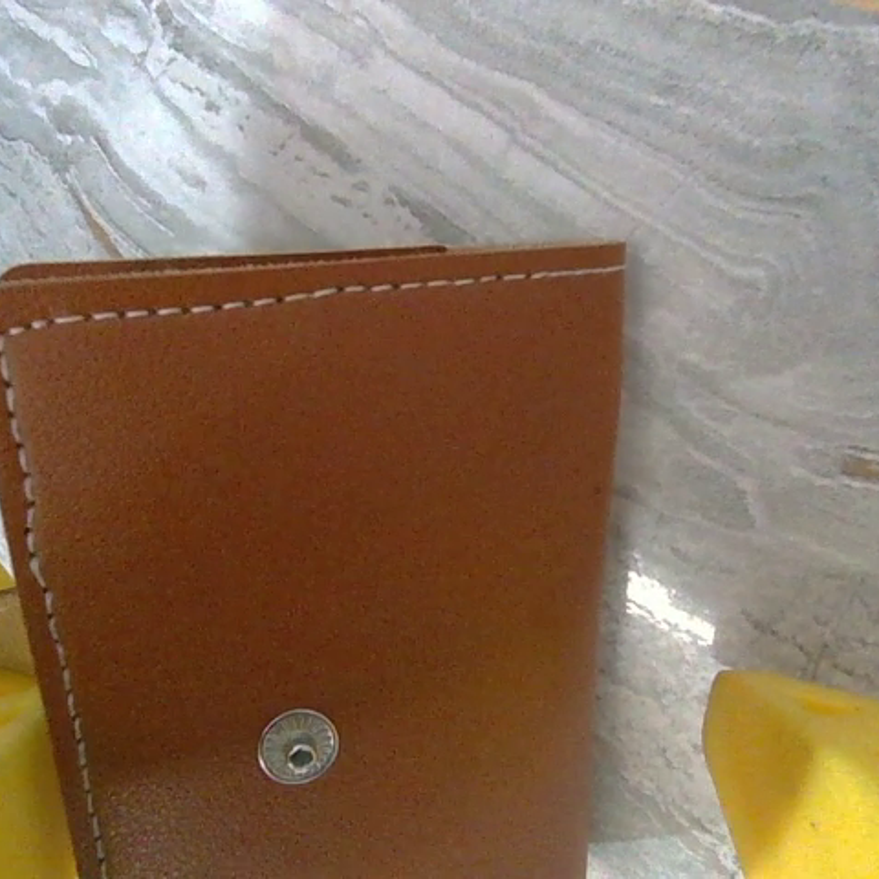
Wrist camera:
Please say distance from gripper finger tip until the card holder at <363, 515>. It's 1.2 in.
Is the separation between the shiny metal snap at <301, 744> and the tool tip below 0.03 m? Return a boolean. true
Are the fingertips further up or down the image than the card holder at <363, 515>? In the image, the fingertips appear further down.
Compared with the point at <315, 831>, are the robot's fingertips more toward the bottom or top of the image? The robot's fingertips are nearer the top of the image than the point at <315, 831>.
